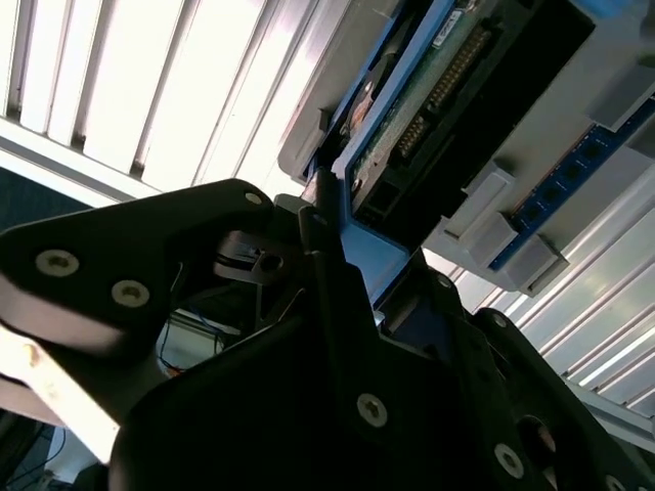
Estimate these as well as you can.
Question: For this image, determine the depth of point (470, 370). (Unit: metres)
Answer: 0.084 metres.

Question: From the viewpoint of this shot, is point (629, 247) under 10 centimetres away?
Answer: no

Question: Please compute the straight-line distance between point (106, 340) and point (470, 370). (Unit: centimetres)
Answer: The distance is about 6.9 centimetres.

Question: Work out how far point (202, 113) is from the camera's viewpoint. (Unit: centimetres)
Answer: 25.3 centimetres.

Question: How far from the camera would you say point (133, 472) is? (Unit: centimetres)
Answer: Roughly 4.9 centimetres from the viewpoint.

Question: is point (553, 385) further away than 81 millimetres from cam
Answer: yes

